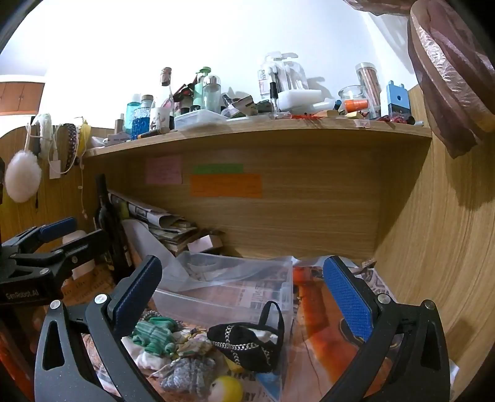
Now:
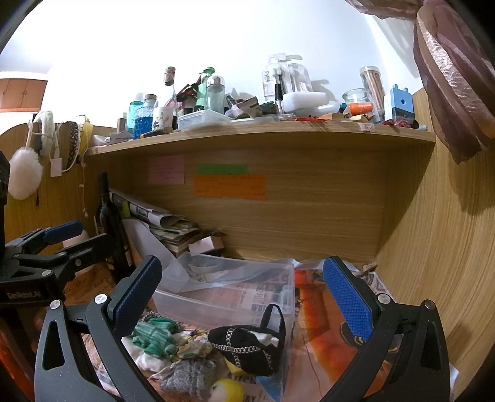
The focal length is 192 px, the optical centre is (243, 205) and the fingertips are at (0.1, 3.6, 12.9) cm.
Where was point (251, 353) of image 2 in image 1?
[249, 350]
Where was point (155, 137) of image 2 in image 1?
[152, 137]
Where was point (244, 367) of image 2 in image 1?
[244, 364]
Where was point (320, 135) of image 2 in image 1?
[315, 132]
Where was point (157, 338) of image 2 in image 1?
[156, 337]
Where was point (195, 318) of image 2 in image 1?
[194, 316]
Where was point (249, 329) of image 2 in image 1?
[248, 326]
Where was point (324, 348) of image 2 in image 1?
[323, 345]
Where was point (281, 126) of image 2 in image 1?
[276, 124]
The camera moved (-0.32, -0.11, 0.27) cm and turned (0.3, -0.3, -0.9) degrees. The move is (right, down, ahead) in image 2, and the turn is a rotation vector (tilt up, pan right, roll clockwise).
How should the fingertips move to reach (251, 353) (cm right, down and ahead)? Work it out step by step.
Same point in image 1: (249, 350)
Lens distortion: too large to triangulate
Depth by eye ≈ 16.3 cm
Right of the camera ≈ 0.9 cm
Down from the camera ≈ 16.2 cm
From the fingertips = (right, down, depth) − fingertips = (0.9, 16.2, 16.3) − (0.1, 3.6, 12.9) = (0.8, 12.6, 3.4) cm
Between the fingers? no
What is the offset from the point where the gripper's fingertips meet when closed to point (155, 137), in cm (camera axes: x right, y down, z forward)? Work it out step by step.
Same point in image 1: (152, 137)
Lens distortion: too large to triangulate
Depth by eye ≈ 29.1 cm
Right of the camera ≈ -15.0 cm
Down from the camera ≈ -11.7 cm
From the fingertips = (right, down, depth) − fingertips = (-15.0, -11.7, 29.1) − (0.1, 3.6, 12.9) = (-15.1, -15.3, 16.2) cm
Between the fingers? no
